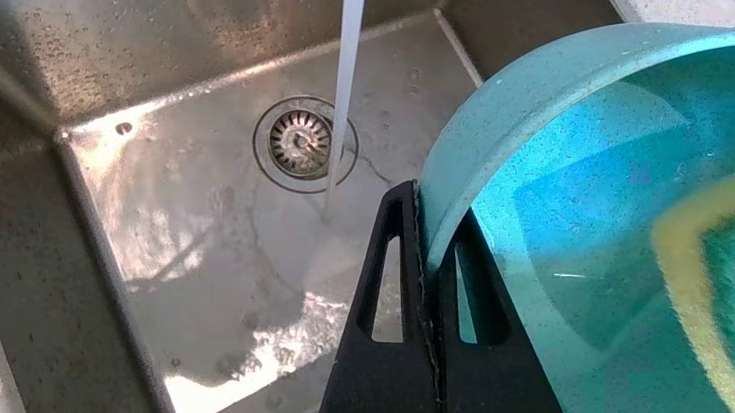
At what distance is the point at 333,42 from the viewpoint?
21.49 inches

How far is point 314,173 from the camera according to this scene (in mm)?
529

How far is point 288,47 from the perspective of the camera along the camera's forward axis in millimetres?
524

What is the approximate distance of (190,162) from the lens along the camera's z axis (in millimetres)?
496

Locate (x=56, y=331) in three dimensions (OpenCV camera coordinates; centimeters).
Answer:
(-20.4, 8.2, 31.2)

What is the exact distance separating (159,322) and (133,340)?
0.086 feet

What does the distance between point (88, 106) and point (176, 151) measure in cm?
8.7

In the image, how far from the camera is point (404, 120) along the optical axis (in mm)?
573

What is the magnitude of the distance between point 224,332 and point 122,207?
15.8cm

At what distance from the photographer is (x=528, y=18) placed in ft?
1.61

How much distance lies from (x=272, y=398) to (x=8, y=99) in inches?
13.53

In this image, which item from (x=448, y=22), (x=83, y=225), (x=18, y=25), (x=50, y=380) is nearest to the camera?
(x=50, y=380)

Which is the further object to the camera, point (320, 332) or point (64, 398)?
point (320, 332)

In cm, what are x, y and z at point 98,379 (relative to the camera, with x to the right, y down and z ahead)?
(-19.2, 12.4, 33.8)

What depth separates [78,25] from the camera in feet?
1.22

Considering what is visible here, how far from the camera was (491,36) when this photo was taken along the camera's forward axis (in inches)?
21.45

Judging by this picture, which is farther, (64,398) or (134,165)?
(134,165)

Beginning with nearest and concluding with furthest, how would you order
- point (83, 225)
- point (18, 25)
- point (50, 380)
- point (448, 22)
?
point (50, 380)
point (18, 25)
point (83, 225)
point (448, 22)

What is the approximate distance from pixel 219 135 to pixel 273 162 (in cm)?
6.3

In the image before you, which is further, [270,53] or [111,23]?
[270,53]

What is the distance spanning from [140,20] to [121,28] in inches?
0.66

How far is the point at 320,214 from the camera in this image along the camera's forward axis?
1.704 ft

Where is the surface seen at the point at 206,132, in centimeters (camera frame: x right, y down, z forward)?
(-16.9, -7.8, 50.7)
